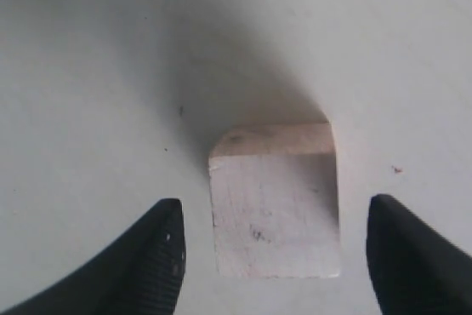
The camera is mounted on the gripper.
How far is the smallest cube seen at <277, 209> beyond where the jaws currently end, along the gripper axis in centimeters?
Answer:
0.8 centimetres
